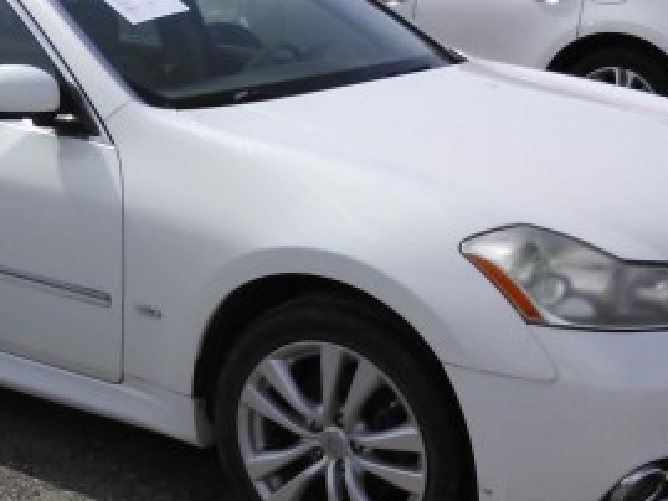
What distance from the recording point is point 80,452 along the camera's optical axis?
4.52 m

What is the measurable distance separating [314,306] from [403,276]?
0.29m

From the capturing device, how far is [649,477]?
330cm

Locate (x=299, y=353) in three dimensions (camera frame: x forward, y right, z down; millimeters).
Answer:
(3622, -89, 261)

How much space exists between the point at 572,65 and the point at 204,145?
465 centimetres

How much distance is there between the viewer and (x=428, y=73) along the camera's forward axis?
4618mm

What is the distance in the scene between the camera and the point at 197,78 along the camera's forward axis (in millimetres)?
4178

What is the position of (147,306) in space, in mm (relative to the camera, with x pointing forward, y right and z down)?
(3874, -508, 152)

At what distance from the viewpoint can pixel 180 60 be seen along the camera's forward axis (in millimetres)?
4223

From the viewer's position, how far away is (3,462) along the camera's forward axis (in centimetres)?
444

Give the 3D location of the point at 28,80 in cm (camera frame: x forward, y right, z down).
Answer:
(391, -84, -47)

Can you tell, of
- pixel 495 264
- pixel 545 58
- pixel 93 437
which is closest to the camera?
pixel 495 264

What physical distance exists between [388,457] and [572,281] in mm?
634

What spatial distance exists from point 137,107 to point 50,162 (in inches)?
12.0

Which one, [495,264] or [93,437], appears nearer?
[495,264]

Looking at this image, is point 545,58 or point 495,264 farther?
point 545,58

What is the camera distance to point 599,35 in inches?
315

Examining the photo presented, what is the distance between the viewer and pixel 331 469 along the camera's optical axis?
11.9 feet

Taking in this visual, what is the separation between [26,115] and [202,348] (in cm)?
84

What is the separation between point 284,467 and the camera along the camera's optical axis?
372 centimetres

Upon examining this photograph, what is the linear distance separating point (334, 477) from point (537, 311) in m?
0.71

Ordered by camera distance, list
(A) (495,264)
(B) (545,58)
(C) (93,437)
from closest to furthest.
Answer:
1. (A) (495,264)
2. (C) (93,437)
3. (B) (545,58)
